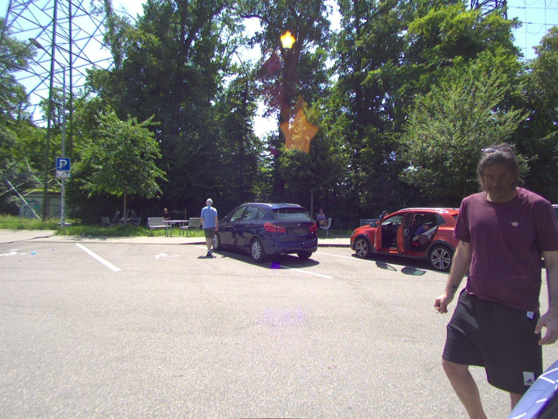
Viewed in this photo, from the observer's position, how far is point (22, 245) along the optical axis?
488 inches

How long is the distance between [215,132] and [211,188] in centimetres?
592

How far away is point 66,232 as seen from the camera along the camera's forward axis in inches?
649

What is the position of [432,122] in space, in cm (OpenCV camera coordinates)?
(782, -425, 1769)

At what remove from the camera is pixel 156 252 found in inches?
426

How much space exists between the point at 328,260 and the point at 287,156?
9.97 m

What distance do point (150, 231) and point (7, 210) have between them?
3940 cm

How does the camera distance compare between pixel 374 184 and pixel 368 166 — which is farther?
pixel 368 166

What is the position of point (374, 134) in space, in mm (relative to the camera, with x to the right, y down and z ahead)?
(6991, -5287, 25501)

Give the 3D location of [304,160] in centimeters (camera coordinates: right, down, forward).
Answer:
(134, -244, 1786)

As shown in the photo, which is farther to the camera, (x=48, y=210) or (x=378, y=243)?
(x=48, y=210)

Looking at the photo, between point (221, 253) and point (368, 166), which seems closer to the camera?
point (221, 253)

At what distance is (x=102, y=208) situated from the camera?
2984 centimetres

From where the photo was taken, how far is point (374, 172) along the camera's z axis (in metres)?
24.7

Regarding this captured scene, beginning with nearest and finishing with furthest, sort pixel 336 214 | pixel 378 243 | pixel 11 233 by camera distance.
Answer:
1. pixel 378 243
2. pixel 11 233
3. pixel 336 214

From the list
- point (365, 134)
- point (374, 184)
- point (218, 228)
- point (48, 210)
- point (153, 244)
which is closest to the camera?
point (218, 228)

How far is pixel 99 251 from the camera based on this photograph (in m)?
10.9

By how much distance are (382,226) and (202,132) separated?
2153 cm

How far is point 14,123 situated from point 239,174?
4091 centimetres

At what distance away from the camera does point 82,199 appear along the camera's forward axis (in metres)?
30.4

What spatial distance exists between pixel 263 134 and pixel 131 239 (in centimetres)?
1869

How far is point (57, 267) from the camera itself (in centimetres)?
811

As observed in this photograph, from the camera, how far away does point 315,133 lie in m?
18.0
